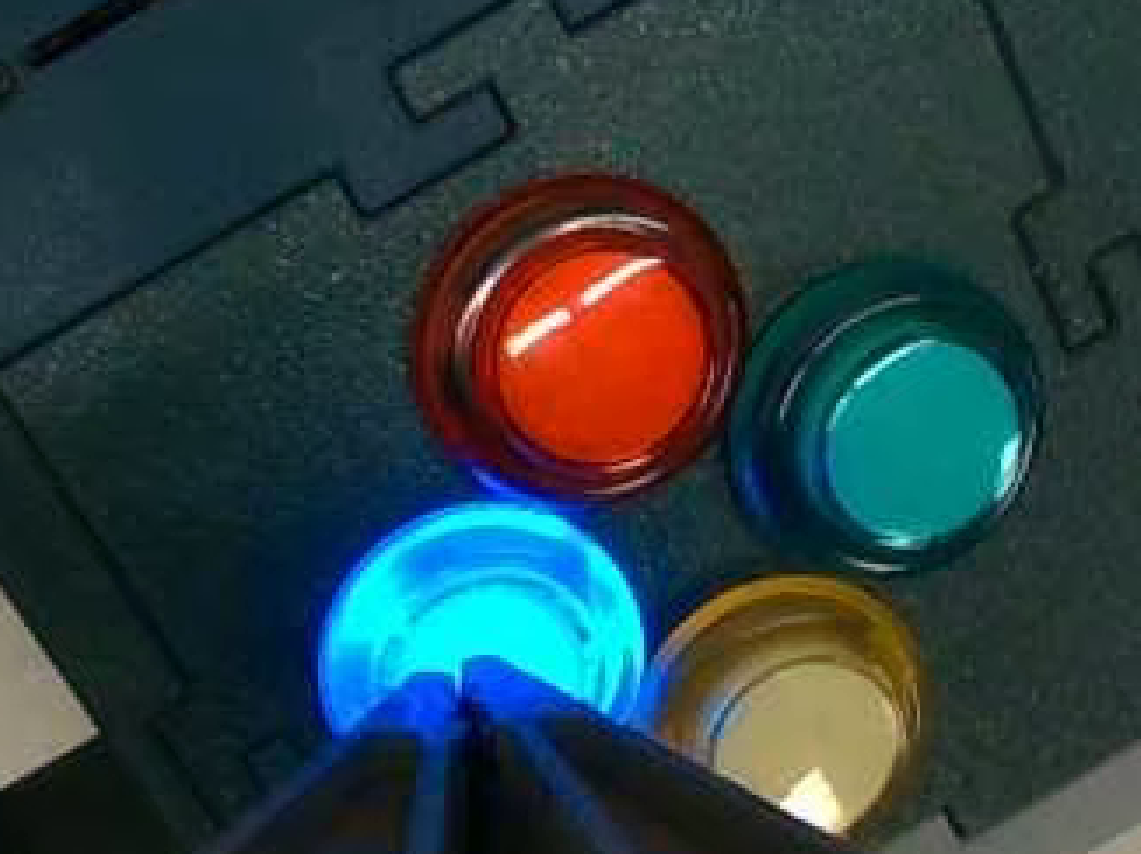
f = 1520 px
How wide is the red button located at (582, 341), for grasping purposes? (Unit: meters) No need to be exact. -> ~0.03m
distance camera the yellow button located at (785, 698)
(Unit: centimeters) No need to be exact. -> ~15cm
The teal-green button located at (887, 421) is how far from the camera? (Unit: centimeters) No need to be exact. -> ~15cm
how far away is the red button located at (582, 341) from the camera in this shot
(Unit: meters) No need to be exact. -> ~0.14m
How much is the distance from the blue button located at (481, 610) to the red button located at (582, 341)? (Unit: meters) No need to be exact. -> ~0.03m
